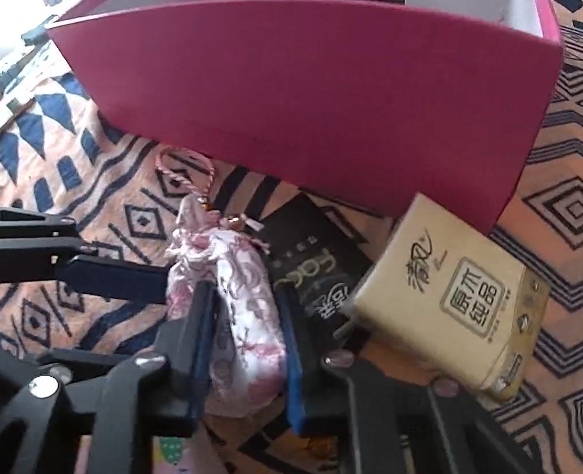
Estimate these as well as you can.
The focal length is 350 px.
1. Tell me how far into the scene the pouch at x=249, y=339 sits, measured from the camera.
Roughly 96 mm.
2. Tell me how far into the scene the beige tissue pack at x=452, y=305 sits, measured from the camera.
Roughly 110 mm.
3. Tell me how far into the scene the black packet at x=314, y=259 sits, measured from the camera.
Roughly 146 mm.
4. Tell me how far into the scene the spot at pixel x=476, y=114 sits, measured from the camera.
Roughly 96 mm.
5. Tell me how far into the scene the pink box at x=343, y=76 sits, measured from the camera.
Roughly 112 mm.
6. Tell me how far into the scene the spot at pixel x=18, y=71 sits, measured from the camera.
Roughly 1395 mm.
